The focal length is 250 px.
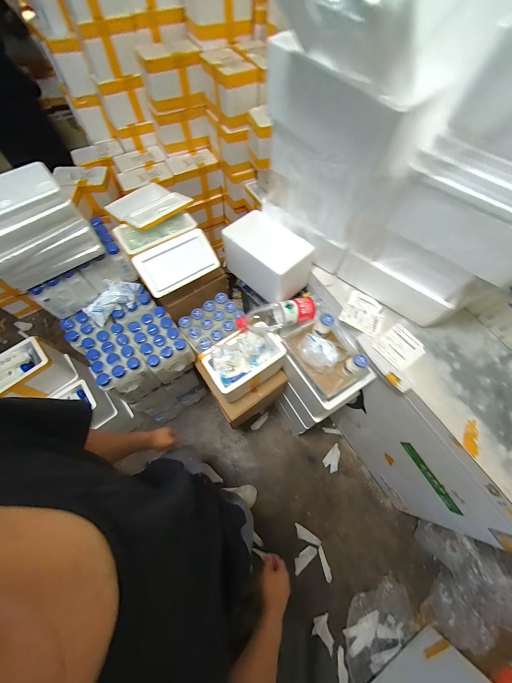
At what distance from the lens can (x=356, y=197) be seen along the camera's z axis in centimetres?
61.5

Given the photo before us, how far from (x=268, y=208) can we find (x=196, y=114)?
2.544ft

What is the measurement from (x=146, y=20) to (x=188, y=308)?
117.3cm

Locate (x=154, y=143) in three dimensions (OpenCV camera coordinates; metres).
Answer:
(-0.554, -1.083, 1.357)

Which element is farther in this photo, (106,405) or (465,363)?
(106,405)

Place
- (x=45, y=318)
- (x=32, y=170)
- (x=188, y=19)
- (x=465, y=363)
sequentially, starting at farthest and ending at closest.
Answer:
(x=45, y=318)
(x=188, y=19)
(x=465, y=363)
(x=32, y=170)

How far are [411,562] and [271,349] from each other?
120.2 centimetres

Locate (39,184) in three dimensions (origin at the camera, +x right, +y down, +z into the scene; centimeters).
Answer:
(-51.9, -37.6, 59.5)

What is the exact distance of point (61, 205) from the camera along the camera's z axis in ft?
2.012

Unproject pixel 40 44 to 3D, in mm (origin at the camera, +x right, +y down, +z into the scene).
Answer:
(-1031, -1417, 1185)

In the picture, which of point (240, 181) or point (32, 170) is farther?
point (240, 181)

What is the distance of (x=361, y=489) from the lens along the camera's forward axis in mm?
1272

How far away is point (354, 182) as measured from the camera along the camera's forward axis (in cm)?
57.8

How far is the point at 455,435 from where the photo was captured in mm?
711

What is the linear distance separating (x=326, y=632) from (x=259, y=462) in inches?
27.72

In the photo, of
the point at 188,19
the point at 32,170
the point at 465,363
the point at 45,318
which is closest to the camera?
the point at 32,170

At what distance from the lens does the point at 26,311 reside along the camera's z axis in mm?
1564

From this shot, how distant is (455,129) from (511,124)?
79mm

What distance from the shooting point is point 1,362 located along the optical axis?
87.1 cm

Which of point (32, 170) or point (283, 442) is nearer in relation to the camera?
point (32, 170)

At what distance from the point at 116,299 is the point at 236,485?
1.059 m

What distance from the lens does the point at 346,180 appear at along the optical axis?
0.588 meters

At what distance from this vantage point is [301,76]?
0.500 metres
